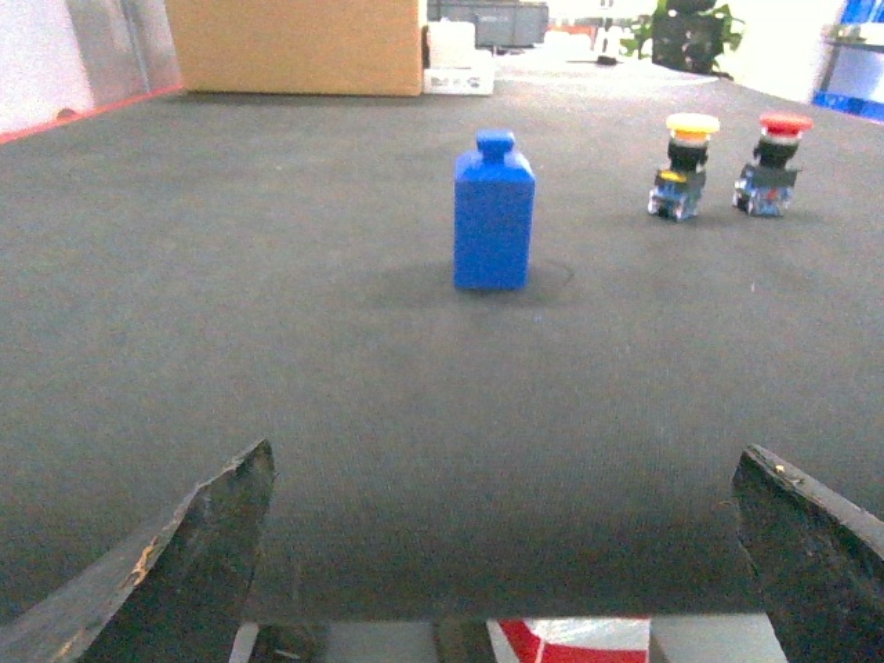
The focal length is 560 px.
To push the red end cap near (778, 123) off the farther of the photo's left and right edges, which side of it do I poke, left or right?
right

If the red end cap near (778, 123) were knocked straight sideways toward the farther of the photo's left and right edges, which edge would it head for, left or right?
left

